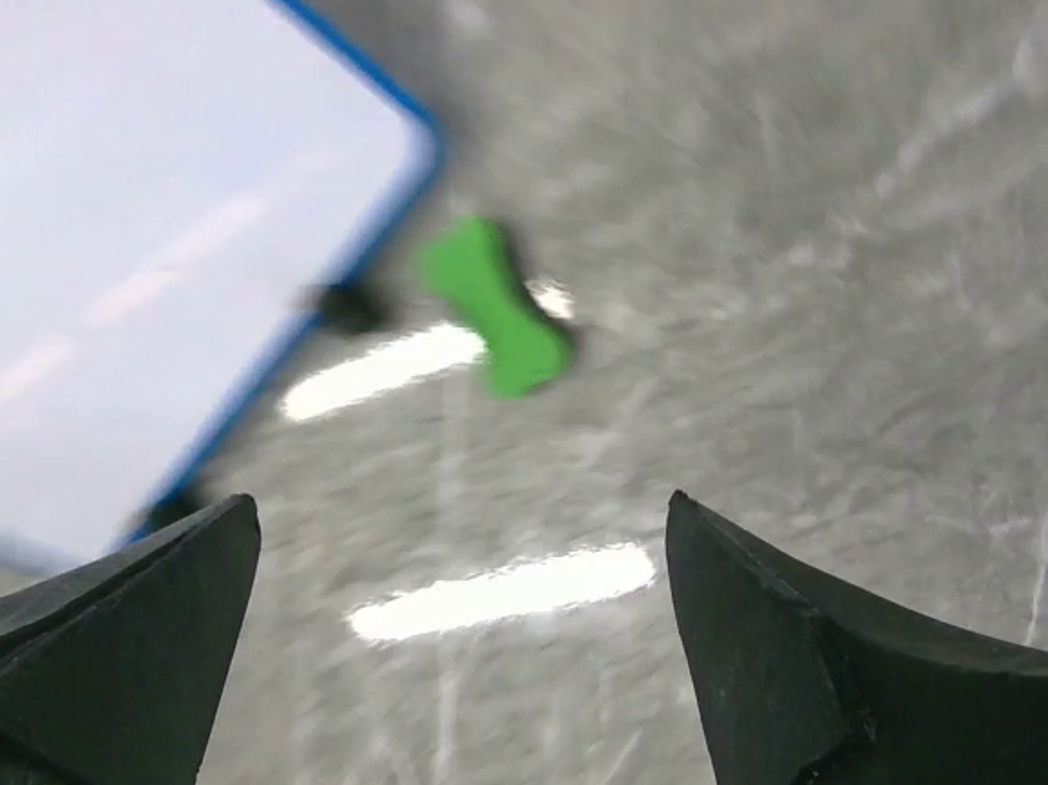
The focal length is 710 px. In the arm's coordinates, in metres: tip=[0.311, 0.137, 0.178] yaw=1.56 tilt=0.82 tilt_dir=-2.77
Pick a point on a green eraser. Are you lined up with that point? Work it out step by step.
Green eraser: at (466, 270)
Going straight down, the gripper lands at: (617, 423)
Error right in the picture ~ -0.059 m
Error up in the picture ~ 0.063 m
Picture right, in the arm's axes = (cos(yaw), sin(yaw)) = (cos(1.56), sin(1.56)) = (0.011, 1.000)
Picture up, in the arm's axes = (-sin(yaw), cos(yaw)) = (-1.000, 0.011)
Move = error right * picture right + error up * picture up = -0.059 * (0.011, 1.000) + 0.063 * (-1.000, 0.011) = (-0.064, -0.058) m
Goal = tip + move = (0.311, 0.137) + (-0.064, -0.058) = (0.247, 0.079) m
Distance to move = sqrt((-0.064)**2 + (-0.058)**2) = 0.086 m
Lined up (within 0.02 m)? 0.086 >= 0.02, so no
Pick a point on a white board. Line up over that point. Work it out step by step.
White board: at (129, 174)
Going straight down, the gripper lands at: (617, 423)
Error right in the picture ~ -0.167 m
Error up in the picture ~ 0.097 m
Picture right, in the arm's axes = (cos(yaw), sin(yaw)) = (cos(1.56), sin(1.56)) = (0.011, 1.000)
Picture up, in the arm's axes = (-sin(yaw), cos(yaw)) = (-1.000, 0.011)
Move = error right * picture right + error up * picture up = -0.167 * (0.011, 1.000) + 0.097 * (-1.000, 0.011) = (-0.099, -0.166) m
Goal = tip + move = (0.311, 0.137) + (-0.099, -0.166) = (0.212, -0.029) m
Distance to move = sqrt((-0.099)**2 + (-0.166)**2) = 0.193 m
Lined up already (within 0.02 m)? 0.193 >= 0.02, so no
